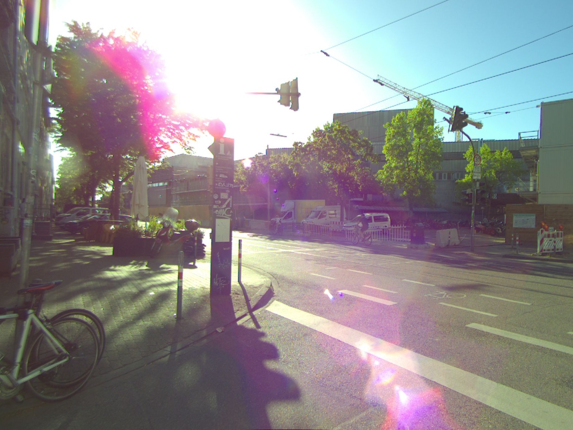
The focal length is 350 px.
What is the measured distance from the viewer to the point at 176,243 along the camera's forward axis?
12.5m

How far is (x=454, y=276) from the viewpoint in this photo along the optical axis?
9.26 meters

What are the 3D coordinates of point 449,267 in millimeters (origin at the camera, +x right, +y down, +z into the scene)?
(5068, 1559, 10851)

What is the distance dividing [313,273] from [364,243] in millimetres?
11520

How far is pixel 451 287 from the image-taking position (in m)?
7.64

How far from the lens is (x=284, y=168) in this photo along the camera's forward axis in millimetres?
45526

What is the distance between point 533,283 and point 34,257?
41.3ft

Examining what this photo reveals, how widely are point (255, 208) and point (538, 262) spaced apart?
36.4 meters

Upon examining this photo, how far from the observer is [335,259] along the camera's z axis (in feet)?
39.6

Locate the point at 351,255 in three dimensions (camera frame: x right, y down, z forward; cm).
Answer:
(256, 153, 1390)

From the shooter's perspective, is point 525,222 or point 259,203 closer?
point 525,222

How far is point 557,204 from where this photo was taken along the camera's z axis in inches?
818

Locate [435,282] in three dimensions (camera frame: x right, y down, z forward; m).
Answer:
(3.44, 1.51, 8.09)

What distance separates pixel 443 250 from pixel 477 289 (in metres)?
10.1

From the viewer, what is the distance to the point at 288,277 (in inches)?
352

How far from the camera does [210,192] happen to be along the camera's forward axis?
6385 millimetres

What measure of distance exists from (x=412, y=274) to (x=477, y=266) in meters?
3.48

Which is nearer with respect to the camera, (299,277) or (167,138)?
(299,277)

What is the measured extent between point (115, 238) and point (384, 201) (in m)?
53.2

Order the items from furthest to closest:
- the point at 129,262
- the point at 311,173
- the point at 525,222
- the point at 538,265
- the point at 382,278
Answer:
the point at 311,173, the point at 525,222, the point at 538,265, the point at 129,262, the point at 382,278

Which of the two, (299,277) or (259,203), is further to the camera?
(259,203)

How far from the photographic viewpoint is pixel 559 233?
17.1 meters

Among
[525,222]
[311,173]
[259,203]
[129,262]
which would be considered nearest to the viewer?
[129,262]
